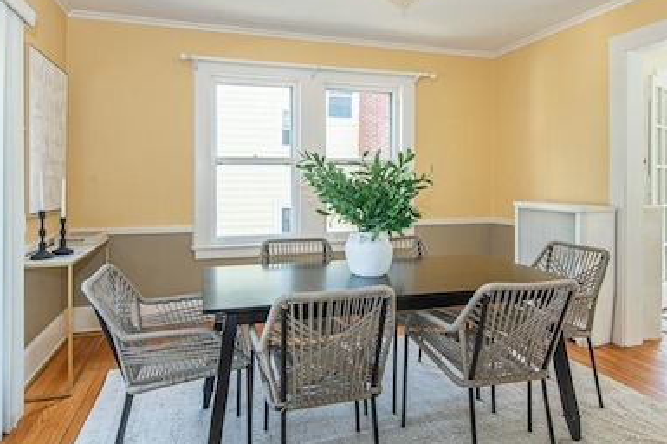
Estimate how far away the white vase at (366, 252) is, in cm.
236.7
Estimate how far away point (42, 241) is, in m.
2.83
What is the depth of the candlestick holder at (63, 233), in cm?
294.3
